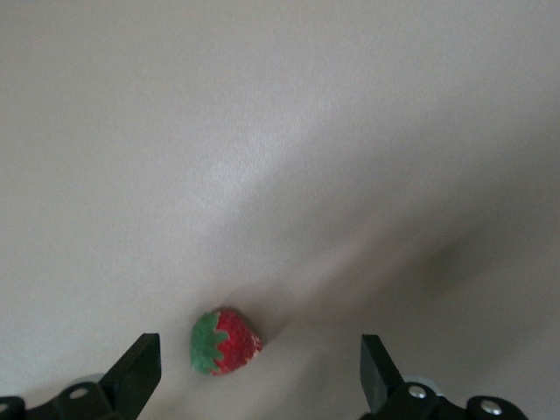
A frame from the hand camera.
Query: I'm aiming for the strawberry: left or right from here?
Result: left
